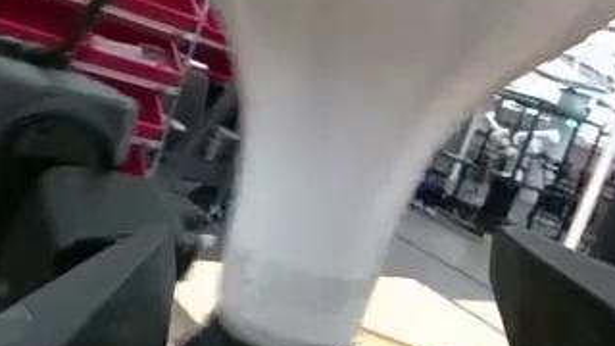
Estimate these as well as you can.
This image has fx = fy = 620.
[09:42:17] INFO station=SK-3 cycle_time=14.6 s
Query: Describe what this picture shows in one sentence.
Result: A blurry white, bulb-shaped object fills the middle of a gripper camera's view, with red bins on the left and a workshop-like space behind it.
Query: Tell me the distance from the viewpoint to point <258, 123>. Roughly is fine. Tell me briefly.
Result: 123 mm from the camera.
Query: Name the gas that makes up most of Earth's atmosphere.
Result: Nitrogen
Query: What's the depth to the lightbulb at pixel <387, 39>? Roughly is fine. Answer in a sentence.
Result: The camera is 108 mm from the lightbulb at pixel <387, 39>.
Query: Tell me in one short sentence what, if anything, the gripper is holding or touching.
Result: A white bulb-shaped object is between the gripper's fingers, but it isn't clear whether they are touching it.
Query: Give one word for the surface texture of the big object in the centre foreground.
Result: Smooth
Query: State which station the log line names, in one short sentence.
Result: The log line names station SK-3.
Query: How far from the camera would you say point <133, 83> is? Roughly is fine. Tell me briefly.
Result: Roughly 3283 mm.
